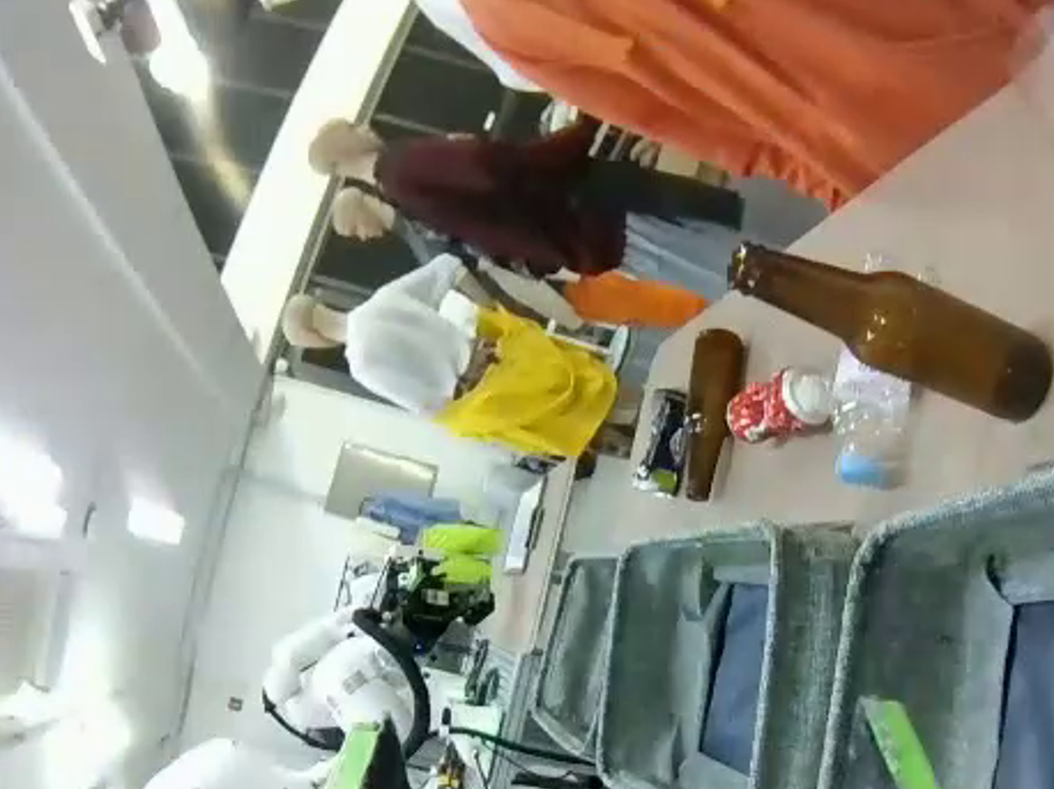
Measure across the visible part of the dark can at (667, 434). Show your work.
Actual size: about 12.5 cm
Opposite edges: (653, 493), (678, 393)
Size in pixels = sqrt((678 - 653)^2 + (493 - 393)^2) = 103 px
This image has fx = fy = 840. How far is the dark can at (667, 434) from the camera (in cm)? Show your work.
Distance = focal length * actual size / size in pixels = 840 * 12.5 / 103 = 101.9 cm
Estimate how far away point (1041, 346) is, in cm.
42.4
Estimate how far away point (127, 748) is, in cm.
385.5
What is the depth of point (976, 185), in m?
0.534
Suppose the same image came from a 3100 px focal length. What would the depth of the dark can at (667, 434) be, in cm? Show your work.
Distance = focal length * actual size / size in pixels = 3100 * 12.5 / 103 = 376.2 cm
